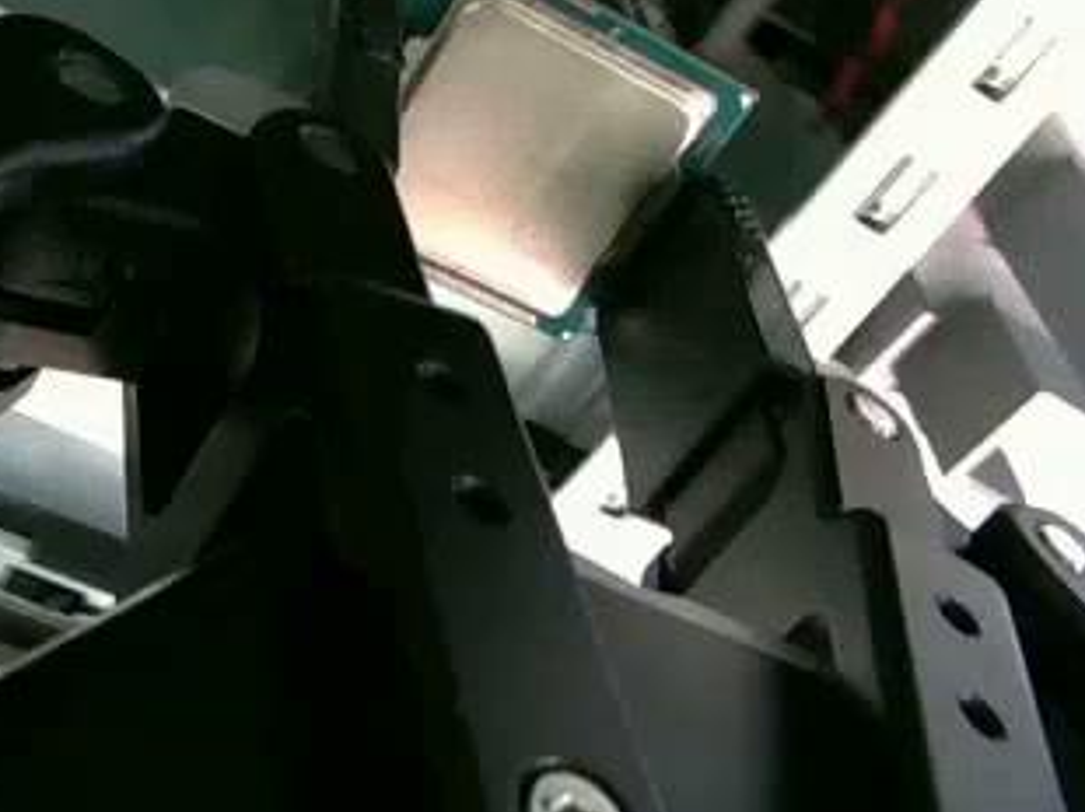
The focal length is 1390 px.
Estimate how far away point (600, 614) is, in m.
0.09
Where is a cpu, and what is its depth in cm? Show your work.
Location: (537, 159)
Opposite edges: (459, 277), (601, 12)
Size in pixels = √((601 − 459)² + (277 − 12)²) = 301 px
Physical size ≈ 3.4 cm
Depth = focal length × physical size / size in pixels = 1390 × 3.4 / 301 = 15.7 cm
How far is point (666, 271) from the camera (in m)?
0.15
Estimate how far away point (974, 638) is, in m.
0.09
